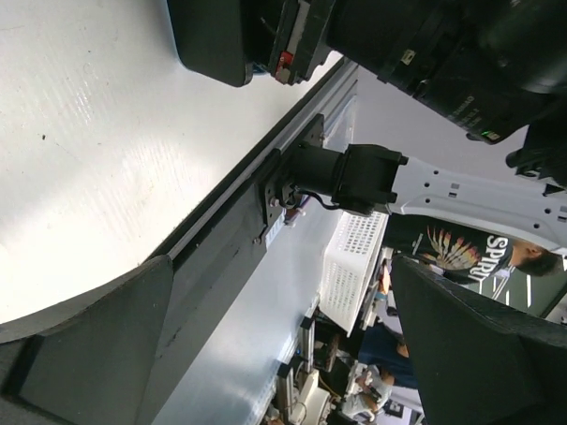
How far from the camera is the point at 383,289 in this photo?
10.289ft

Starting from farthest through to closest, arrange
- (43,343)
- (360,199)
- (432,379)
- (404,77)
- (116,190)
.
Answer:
(360,199), (116,190), (404,77), (432,379), (43,343)

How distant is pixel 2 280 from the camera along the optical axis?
0.604 ft

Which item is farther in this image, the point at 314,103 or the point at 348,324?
the point at 348,324

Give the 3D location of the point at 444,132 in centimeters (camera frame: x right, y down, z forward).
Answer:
(31.7, -15.7, 72.1)

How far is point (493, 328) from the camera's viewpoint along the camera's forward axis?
0.077m

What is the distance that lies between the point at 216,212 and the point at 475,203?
0.278 meters

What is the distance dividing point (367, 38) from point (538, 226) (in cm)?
31.0

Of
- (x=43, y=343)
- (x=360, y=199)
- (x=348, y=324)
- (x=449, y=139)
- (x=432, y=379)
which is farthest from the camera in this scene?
(x=348, y=324)

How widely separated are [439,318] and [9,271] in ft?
0.665

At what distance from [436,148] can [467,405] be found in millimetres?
736

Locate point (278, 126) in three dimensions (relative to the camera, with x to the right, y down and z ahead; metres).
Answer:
(-0.006, -0.104, 0.448)

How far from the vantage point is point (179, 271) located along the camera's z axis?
324 millimetres

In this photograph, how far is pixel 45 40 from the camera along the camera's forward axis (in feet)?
0.570

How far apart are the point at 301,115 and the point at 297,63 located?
0.310m

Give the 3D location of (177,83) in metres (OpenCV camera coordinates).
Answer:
(-0.076, -0.092, 0.264)

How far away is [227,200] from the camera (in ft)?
1.265

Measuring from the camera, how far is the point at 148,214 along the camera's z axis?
0.896ft

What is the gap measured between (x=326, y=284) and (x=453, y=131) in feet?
1.491

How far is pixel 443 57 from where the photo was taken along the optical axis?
171 millimetres

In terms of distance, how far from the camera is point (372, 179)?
0.449m

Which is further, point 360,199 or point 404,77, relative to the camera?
point 360,199

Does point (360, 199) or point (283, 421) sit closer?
point (360, 199)
